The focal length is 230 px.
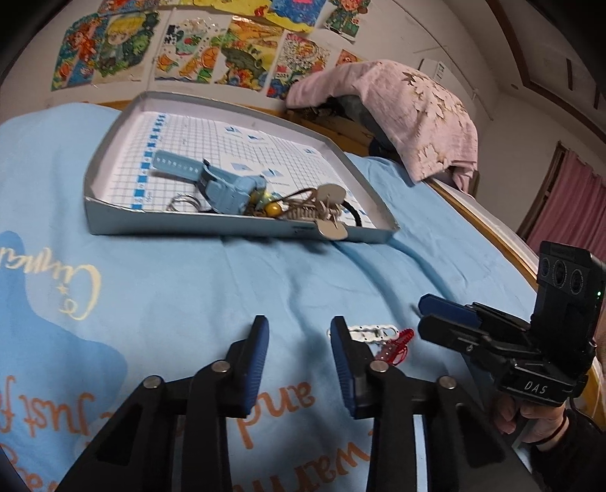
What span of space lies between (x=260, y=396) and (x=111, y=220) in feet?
0.486

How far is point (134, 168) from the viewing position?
169mm

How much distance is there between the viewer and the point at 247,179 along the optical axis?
0.540 ft

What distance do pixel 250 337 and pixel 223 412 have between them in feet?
0.136

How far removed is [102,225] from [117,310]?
0.068 meters

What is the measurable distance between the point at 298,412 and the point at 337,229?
152 millimetres

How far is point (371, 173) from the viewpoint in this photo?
43.1 centimetres

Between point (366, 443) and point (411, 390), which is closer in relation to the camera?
point (411, 390)

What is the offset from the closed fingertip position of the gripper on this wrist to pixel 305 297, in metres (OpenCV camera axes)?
(0.004, -0.011, 0.038)

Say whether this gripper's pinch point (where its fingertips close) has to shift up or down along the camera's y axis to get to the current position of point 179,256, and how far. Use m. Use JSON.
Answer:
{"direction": "up", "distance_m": 0.040}

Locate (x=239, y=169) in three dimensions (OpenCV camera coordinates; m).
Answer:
(-0.068, -0.108, 0.244)

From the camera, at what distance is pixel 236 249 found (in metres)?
0.178

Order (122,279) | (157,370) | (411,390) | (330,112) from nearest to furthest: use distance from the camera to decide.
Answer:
(411,390) < (157,370) < (122,279) < (330,112)

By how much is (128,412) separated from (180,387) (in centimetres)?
2.4

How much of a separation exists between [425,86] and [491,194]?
94.77 inches

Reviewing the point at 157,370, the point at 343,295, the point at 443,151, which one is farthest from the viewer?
the point at 443,151

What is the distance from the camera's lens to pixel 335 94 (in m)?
0.640

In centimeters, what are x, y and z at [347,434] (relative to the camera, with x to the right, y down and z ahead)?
(2.5, 8.9, 9.7)

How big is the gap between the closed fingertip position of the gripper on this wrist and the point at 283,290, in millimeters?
42

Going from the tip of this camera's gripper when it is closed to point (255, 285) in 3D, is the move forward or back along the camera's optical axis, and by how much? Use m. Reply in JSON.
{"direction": "forward", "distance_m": 0.031}

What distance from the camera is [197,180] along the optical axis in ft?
0.633

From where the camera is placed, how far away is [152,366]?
92 mm

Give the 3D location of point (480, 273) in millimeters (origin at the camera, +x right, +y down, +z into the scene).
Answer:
(256, 13, 258)

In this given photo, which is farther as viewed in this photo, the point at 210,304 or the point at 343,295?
the point at 343,295

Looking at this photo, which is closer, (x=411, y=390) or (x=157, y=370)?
(x=411, y=390)

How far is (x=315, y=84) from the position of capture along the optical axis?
0.745 m

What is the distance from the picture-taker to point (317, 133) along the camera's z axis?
391 millimetres
